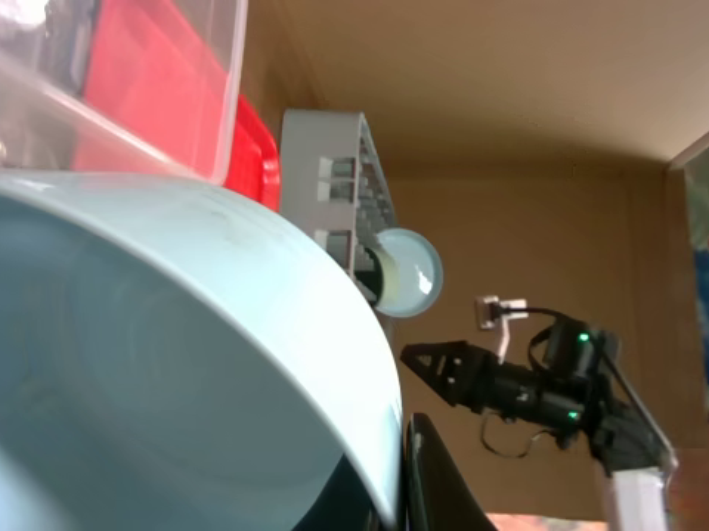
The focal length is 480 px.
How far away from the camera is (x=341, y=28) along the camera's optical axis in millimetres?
659

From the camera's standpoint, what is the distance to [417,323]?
1103mm

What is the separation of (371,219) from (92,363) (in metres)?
0.749

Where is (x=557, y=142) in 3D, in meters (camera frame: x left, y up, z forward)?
(-0.402, 0.244, 0.912)

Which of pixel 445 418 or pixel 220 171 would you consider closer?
pixel 220 171

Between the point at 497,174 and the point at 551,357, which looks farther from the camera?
the point at 497,174

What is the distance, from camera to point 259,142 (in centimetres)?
53.3

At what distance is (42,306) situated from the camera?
0.108m

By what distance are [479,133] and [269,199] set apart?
516 mm

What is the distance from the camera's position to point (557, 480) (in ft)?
3.140

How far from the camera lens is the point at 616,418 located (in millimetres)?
456

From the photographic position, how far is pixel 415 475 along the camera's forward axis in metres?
0.066

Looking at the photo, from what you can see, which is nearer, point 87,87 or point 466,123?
point 87,87

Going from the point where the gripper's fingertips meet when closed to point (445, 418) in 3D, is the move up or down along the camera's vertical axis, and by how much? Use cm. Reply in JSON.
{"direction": "down", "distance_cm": 29.7}

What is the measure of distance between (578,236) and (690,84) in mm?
406

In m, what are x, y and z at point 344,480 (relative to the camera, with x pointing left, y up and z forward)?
(0.001, -0.029, 0.066)

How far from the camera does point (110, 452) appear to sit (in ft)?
0.390

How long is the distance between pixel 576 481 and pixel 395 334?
0.495 m

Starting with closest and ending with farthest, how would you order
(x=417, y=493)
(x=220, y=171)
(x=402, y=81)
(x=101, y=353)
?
(x=417, y=493) < (x=101, y=353) < (x=220, y=171) < (x=402, y=81)

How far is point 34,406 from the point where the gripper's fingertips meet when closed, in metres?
0.082

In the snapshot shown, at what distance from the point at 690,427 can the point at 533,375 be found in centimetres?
70.9

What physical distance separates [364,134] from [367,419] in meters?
0.630

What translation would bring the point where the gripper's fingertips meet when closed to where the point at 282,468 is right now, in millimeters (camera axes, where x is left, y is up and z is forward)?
(26, -15, 23)

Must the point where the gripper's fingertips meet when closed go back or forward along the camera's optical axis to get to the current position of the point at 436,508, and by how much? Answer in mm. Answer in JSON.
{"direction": "back", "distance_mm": 37}

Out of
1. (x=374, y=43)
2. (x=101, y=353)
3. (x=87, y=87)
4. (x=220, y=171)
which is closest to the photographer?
(x=101, y=353)

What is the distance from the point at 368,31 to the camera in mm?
660

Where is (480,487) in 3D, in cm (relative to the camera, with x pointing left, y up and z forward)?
(-26.9, -47.3, 99.2)
